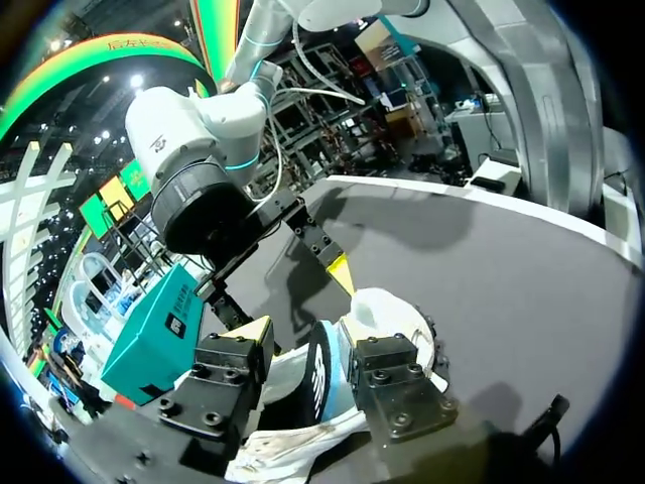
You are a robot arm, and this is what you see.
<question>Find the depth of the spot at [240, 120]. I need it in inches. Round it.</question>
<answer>10 inches.</answer>
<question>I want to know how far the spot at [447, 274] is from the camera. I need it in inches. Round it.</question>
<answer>9 inches.</answer>
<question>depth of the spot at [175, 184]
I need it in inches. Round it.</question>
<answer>4 inches.</answer>
